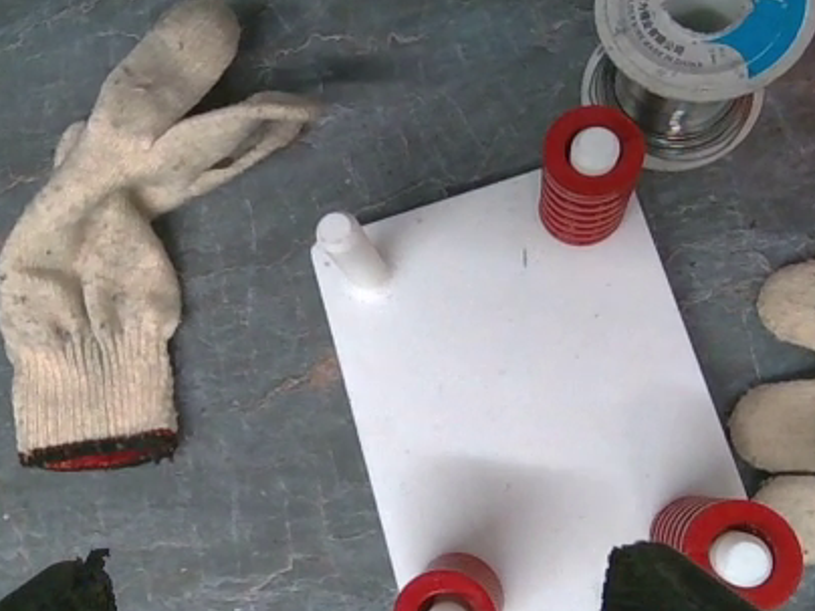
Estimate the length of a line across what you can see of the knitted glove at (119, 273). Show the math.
Actual span ≈ 19.4 cm
Opposite edges: (38, 465), (231, 12)
Apparent span = √((231 - 38)² + (465 - 12)²) = 492 px
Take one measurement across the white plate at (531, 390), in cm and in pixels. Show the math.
Actual span ≈ 11.9 cm
Opposite edges: (362, 448), (696, 361)
Apparent span = √((696 - 362)² + (448 - 361)²) = 345 px
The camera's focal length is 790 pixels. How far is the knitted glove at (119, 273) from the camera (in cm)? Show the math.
Depth = focal length · actual span / apparent span = 790 · 19.4 / 492 = 31.2 cm
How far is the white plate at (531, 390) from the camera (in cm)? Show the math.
Depth = focal length · actual span / apparent span = 790 · 11.9 / 345 = 27.2 cm
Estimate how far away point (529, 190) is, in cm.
28.7
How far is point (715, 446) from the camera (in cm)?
25.8
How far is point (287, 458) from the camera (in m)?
0.304
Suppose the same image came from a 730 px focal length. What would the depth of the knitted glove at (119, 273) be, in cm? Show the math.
Depth = focal length · actual span / apparent span = 730 · 19.4 / 492 = 28.8 cm
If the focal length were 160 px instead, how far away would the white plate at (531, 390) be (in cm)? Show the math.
Depth = focal length · actual span / apparent span = 160 · 11.9 / 345 = 5.5 cm
